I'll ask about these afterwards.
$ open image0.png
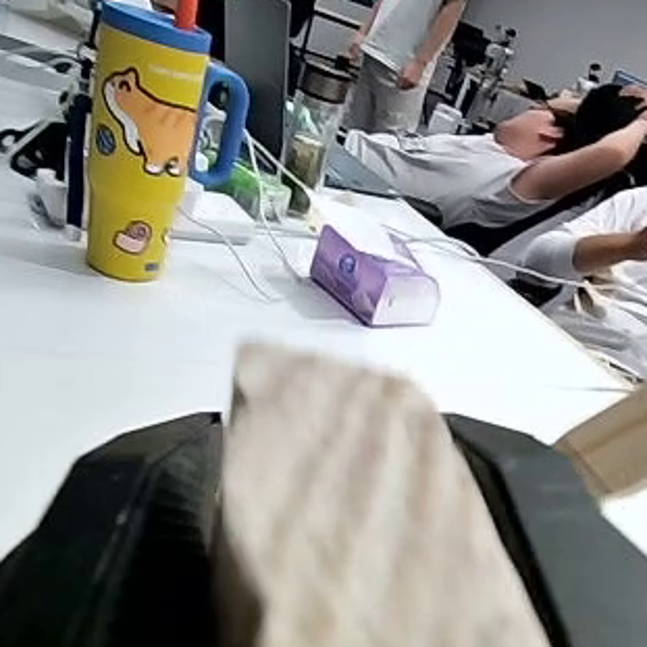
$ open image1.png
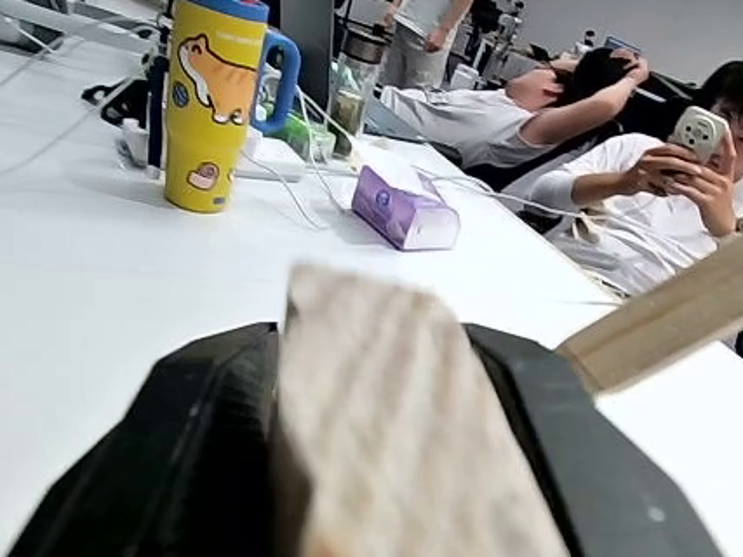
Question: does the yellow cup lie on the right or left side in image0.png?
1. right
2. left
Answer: 2

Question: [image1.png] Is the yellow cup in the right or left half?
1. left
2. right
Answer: 1

